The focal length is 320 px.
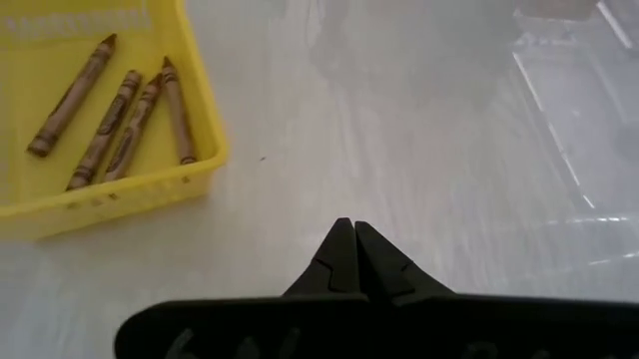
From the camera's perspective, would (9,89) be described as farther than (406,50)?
No

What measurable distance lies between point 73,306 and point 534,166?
0.980ft

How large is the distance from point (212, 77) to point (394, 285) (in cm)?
20.4

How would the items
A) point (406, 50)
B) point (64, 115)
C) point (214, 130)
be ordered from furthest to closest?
point (406, 50)
point (64, 115)
point (214, 130)

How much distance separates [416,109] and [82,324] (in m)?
0.238

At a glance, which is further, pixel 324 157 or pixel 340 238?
pixel 324 157

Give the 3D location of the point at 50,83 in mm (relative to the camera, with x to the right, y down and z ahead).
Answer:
(-163, -59, 192)

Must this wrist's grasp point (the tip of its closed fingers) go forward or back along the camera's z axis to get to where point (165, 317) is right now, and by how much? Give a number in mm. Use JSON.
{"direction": "back", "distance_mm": 73}

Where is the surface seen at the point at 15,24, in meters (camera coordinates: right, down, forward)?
(-0.181, -0.093, 0.190)

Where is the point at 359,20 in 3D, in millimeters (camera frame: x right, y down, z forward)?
(31, -138, 275)

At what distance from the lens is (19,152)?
0.170 m

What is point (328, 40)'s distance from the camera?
25.8cm

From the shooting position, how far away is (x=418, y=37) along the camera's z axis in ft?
0.919

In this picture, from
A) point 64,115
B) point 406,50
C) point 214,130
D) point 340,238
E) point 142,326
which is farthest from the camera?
point 406,50

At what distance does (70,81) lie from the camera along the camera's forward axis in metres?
0.195

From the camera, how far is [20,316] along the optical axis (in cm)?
14.3

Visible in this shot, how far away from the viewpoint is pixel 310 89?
0.233 m

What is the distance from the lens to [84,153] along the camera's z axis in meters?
0.177

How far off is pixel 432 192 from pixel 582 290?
112 millimetres

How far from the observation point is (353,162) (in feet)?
0.701

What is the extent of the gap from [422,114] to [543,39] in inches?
7.13

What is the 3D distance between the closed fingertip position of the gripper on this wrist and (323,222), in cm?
8.3

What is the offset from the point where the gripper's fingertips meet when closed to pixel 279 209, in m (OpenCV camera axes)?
(-0.036, -0.002, 0.080)

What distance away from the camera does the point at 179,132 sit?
19.0cm

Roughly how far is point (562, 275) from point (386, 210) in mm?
122

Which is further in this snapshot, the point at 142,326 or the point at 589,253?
the point at 589,253

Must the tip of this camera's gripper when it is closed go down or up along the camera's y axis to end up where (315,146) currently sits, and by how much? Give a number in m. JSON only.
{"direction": "up", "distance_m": 0.042}
